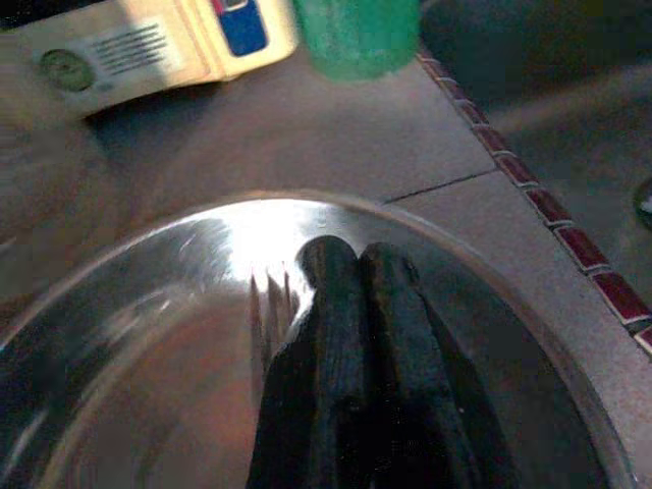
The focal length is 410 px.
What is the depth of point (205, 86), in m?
0.228
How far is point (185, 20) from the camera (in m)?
0.177
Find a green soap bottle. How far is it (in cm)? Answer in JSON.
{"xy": [357, 36], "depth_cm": 19.8}
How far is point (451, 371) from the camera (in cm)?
6.3
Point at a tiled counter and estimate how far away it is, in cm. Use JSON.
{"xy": [336, 131], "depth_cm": 19.6}
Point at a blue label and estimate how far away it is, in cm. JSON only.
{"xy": [242, 29], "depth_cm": 18.7}
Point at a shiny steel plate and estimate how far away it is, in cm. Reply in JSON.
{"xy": [153, 335], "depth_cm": 14.7}
